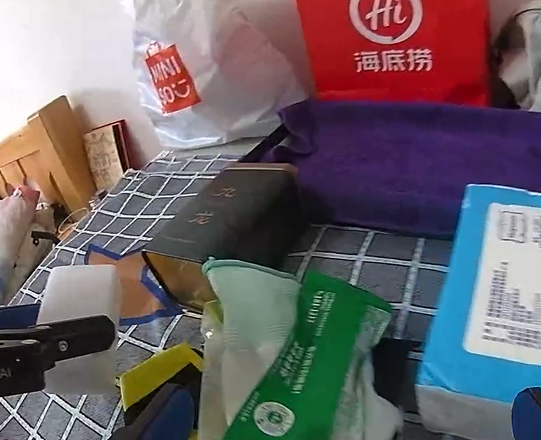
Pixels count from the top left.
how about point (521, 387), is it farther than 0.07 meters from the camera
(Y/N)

Y

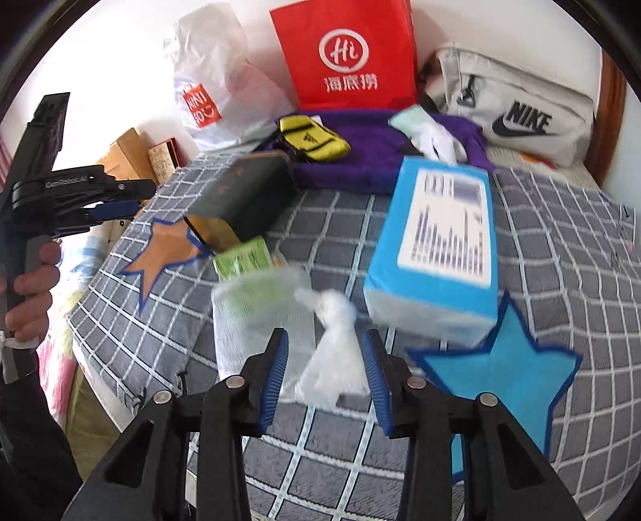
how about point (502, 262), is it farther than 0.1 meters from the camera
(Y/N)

Y

